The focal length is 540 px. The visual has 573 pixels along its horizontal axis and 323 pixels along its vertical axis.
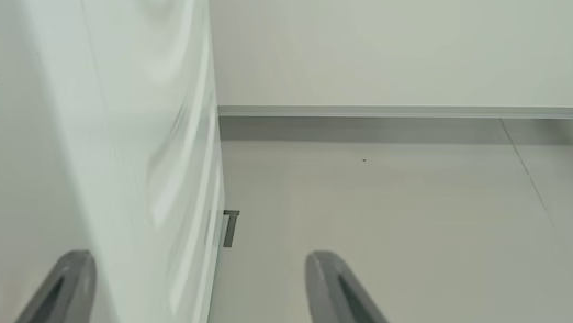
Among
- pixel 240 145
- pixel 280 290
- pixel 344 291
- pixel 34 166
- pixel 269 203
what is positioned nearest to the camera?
pixel 344 291

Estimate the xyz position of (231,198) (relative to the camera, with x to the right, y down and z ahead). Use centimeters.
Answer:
(-8.1, 5.4, 79.7)

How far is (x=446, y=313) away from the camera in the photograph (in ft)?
2.08

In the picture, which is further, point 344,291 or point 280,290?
point 280,290

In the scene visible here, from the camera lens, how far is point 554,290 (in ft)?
2.21

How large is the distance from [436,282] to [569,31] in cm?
39.2

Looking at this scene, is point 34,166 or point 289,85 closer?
point 34,166

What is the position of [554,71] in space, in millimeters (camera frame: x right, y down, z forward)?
(367, -121, 845)

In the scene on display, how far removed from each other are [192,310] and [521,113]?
24.23 inches

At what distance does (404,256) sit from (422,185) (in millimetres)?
160

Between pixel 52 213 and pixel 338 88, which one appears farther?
pixel 338 88

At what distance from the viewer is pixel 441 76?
33.47 inches

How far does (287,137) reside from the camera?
92.9 cm

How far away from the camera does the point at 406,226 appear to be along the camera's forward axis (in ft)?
2.48

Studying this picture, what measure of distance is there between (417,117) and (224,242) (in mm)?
434

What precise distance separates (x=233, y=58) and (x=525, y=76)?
0.41m

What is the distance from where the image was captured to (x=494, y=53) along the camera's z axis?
0.83m

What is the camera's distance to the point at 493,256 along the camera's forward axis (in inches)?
28.20

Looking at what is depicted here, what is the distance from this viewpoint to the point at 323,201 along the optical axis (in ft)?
2.61

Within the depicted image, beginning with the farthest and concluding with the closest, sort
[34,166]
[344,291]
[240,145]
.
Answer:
[240,145] → [34,166] → [344,291]

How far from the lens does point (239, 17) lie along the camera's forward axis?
31.17 inches

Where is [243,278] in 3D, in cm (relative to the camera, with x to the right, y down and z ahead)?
(-5.2, 14.5, 66.5)

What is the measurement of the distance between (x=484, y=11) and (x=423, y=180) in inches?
9.37
